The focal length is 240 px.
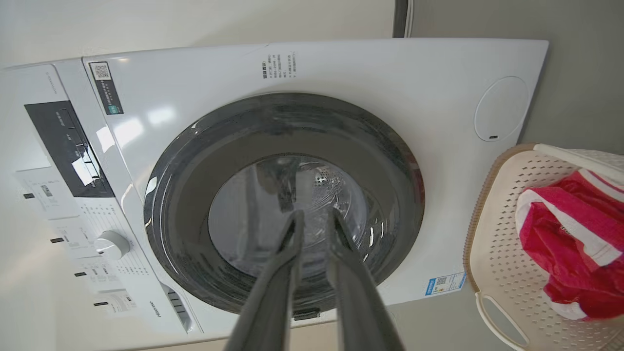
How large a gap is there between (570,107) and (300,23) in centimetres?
71.2

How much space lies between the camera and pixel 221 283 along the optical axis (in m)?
0.496

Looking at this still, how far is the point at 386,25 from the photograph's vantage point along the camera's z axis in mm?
797

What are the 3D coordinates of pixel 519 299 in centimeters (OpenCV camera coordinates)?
(37.6, 19.0, 42.4)

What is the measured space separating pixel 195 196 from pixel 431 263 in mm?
518

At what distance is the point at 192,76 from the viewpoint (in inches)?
12.54

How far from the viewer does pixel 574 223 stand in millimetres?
308

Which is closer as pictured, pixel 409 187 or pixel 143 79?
pixel 143 79

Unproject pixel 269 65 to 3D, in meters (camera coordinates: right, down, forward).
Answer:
(-0.058, -0.176, 0.325)

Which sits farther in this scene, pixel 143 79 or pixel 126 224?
pixel 126 224

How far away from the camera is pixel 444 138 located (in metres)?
0.437

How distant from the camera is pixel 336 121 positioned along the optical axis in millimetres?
351

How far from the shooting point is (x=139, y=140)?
35.5 centimetres

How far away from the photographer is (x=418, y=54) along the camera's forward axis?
349 millimetres

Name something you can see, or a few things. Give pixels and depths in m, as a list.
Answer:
- basket (492, 234): 0.440 m

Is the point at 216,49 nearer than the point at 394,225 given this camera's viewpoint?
Yes

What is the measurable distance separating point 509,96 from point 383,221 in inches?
12.06

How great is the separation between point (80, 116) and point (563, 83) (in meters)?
0.761
